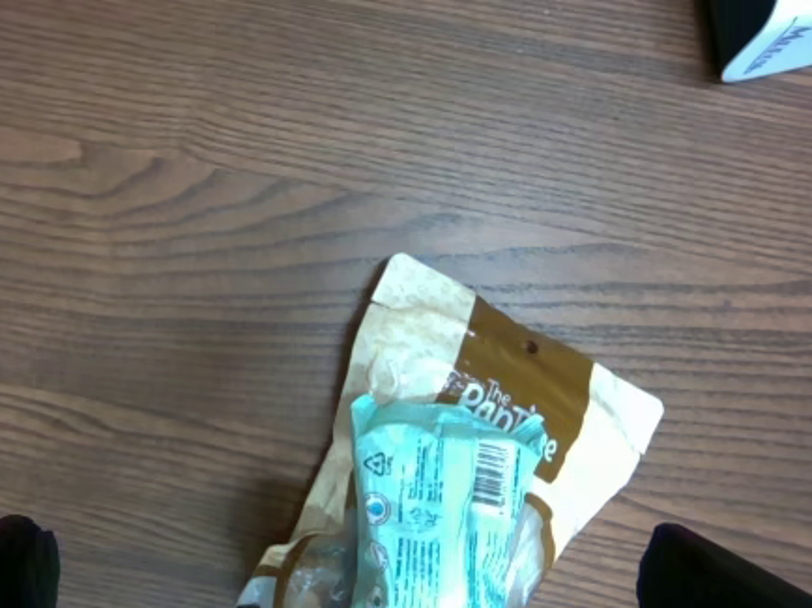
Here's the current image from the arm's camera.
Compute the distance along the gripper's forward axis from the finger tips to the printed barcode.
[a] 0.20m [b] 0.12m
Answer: b
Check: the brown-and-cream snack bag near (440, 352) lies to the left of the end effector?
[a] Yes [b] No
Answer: b
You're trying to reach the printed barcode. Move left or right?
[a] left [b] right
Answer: b
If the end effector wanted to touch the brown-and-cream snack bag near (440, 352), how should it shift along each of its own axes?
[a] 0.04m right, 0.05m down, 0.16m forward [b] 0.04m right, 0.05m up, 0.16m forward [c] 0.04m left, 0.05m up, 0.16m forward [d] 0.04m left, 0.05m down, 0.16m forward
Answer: a
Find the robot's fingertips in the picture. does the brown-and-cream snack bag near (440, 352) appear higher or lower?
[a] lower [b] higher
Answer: b
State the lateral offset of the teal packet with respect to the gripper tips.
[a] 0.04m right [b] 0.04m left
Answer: a
